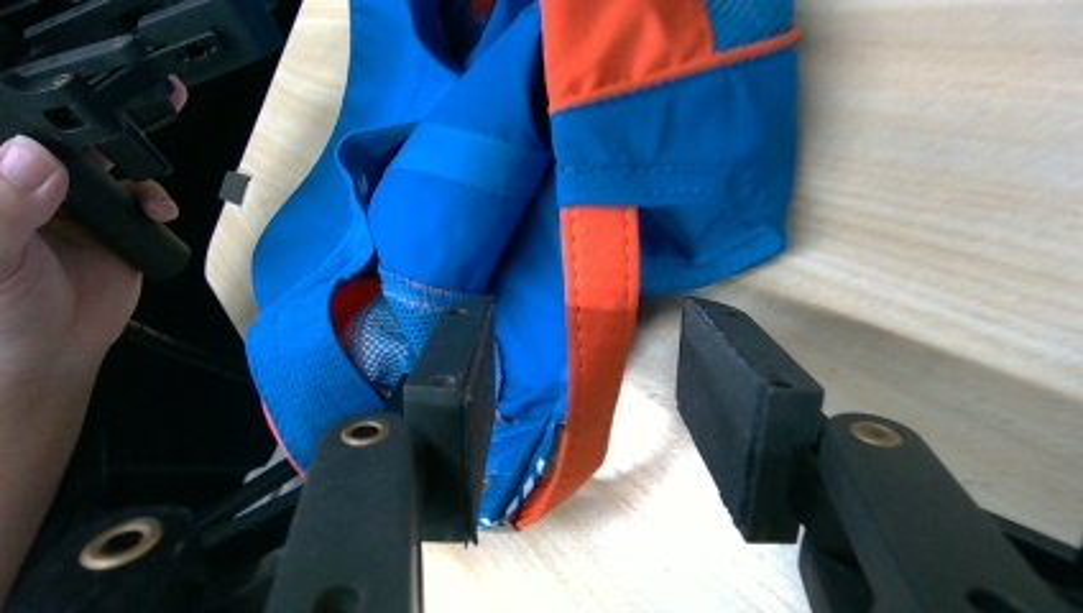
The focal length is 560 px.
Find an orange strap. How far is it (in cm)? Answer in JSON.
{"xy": [598, 228], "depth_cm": 10.8}
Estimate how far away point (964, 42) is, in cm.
10.3
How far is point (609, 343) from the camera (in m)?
0.110
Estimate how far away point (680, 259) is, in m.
0.124
